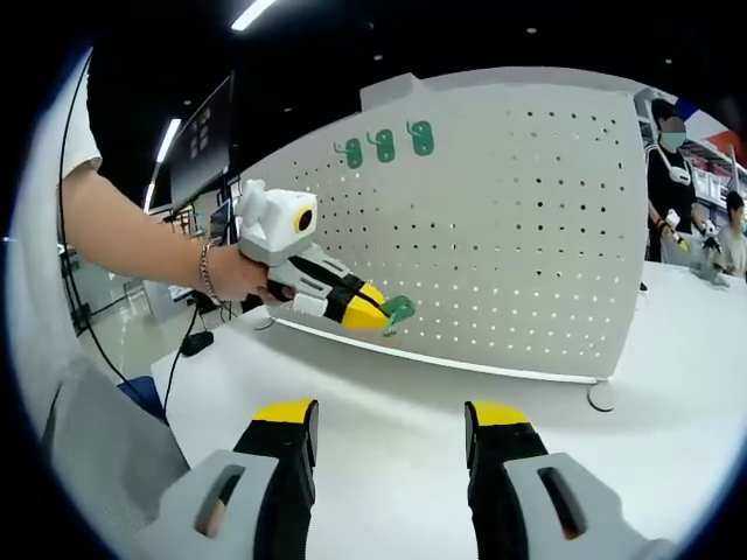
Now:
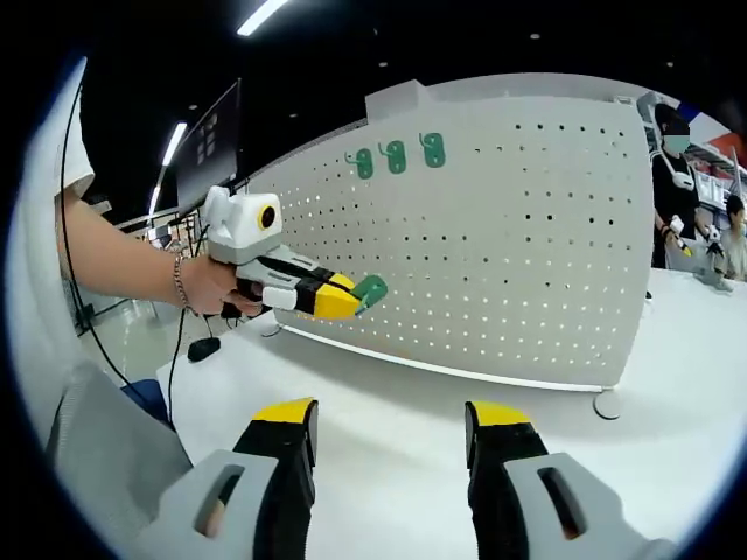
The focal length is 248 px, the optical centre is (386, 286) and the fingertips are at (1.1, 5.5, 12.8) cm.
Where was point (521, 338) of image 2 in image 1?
[512, 328]
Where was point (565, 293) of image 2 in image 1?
[557, 281]
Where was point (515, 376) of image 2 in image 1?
[507, 366]
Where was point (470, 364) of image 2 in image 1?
[462, 354]
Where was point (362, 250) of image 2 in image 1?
[352, 240]
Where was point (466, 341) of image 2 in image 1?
[456, 330]
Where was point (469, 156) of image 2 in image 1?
[458, 144]
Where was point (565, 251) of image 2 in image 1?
[556, 238]
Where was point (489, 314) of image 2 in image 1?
[479, 303]
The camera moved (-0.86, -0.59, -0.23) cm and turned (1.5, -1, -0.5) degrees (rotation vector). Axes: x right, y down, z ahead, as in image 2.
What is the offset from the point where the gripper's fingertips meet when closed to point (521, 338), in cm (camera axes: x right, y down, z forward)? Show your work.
Same point in image 1: (512, 328)
Lens distortion: too large to triangulate
Estimated depth ≈ 28.1 cm
Right of the camera ≈ 17.4 cm
Down from the camera ≈ 6.8 cm
From the fingertips = (right, down, depth) - fingertips = (17.4, 6.8, 28.1) - (1.1, 5.5, 12.8) = (16.3, 1.3, 15.3) cm
Would closing now pinch that exact spot? no
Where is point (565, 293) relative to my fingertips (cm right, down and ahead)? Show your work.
Same point in image 1: (557, 281)
Lens distortion: too large to triangulate
Estimated depth ≈ 23.4 cm
Right of the camera ≈ 20.9 cm
Down from the camera ≈ 0.8 cm
From the fingertips = (right, down, depth) - fingertips = (20.9, 0.8, 23.4) - (1.1, 5.5, 12.8) = (19.8, -4.7, 10.6) cm
Would closing now pinch that exact spot? no
